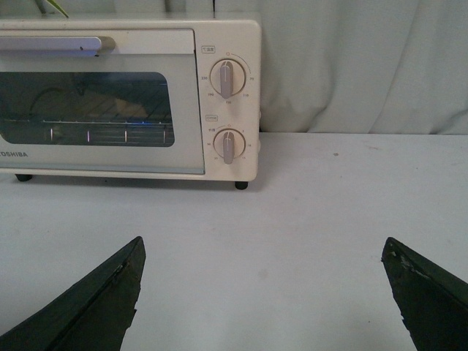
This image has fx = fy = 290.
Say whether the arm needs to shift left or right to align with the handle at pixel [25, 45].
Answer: left
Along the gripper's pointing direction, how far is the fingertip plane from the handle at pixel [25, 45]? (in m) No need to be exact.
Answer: 0.23 metres
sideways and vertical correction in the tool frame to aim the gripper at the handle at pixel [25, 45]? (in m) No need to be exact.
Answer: left by 0.21 metres, then up by 0.04 metres
